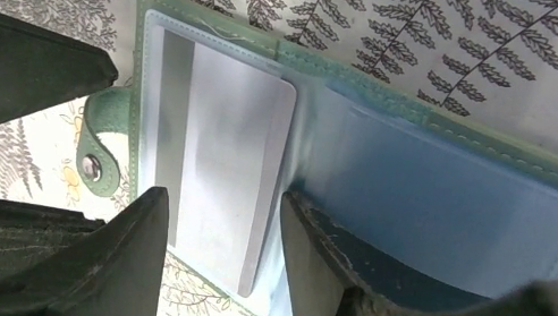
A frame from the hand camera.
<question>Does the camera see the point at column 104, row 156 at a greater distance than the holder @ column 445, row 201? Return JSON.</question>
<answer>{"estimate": true}</answer>
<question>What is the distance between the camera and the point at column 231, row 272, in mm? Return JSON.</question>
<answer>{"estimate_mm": 179}</answer>
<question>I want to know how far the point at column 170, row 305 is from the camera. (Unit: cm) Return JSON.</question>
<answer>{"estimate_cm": 22.6}</answer>
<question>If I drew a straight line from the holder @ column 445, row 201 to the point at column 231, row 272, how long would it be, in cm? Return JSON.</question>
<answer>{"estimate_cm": 8.7}</answer>
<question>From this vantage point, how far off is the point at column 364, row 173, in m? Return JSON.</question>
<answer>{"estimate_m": 0.131}</answer>
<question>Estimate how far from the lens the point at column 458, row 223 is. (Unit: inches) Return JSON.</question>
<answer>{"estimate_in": 4.7}</answer>
